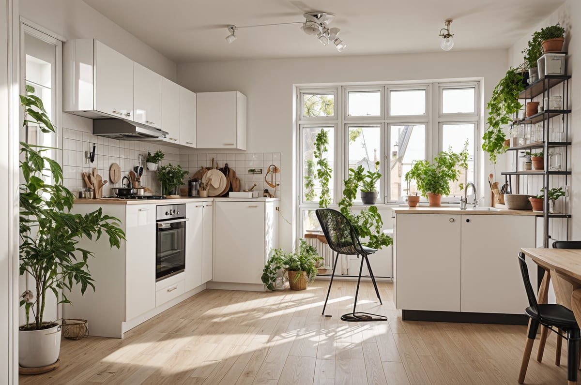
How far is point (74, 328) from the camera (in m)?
3.02
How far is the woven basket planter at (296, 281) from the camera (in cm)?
453.1
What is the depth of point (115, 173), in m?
3.83
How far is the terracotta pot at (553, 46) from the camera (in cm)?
331.1
